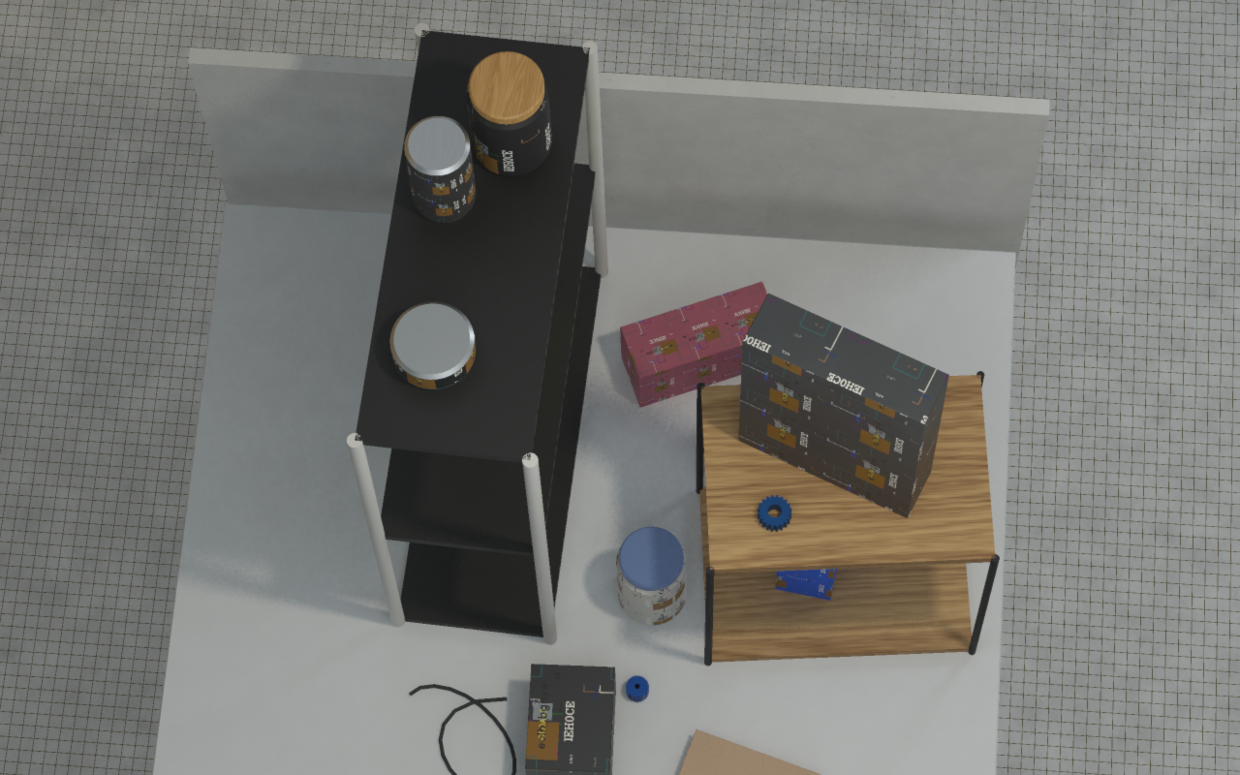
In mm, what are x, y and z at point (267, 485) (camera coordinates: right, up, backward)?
(-415, -116, -4168)

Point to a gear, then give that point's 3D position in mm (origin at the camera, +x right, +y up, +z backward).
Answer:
(636, 689), at (19, -345, -4046)

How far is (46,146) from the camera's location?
5.205 meters

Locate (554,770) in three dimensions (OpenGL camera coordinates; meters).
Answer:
(-0.073, -0.428, -3.953)

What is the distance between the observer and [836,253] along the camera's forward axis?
426.6 centimetres

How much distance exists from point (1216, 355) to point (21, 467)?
170.9 centimetres

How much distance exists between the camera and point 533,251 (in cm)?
362.9

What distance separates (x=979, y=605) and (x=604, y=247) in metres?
0.639

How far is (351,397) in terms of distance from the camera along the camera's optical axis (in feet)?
13.804

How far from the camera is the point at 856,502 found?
3796mm

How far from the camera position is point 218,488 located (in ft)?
13.673

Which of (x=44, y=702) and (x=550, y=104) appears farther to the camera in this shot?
(x=44, y=702)

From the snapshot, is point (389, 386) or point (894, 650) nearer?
point (389, 386)

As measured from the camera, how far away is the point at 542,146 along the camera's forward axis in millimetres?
3626

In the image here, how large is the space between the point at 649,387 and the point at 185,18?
4.698ft

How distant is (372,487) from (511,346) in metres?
0.224

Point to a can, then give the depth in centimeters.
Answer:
(440, 169), 353.1 centimeters

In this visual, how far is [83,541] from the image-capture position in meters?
4.977
